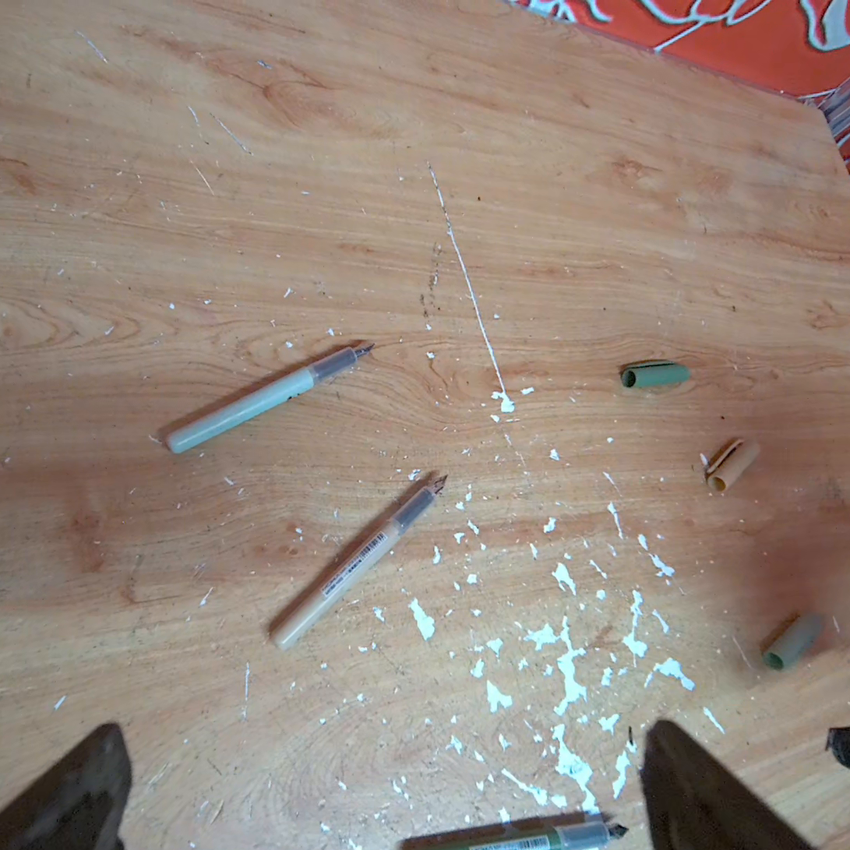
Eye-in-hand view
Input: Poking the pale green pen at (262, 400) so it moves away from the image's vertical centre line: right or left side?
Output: right
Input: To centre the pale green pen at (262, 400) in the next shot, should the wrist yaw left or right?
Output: left
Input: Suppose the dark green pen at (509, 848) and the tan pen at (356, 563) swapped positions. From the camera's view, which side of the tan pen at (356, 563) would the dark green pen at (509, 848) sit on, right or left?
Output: left
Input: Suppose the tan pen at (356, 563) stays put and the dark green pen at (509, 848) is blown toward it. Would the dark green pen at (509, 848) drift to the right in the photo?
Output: no
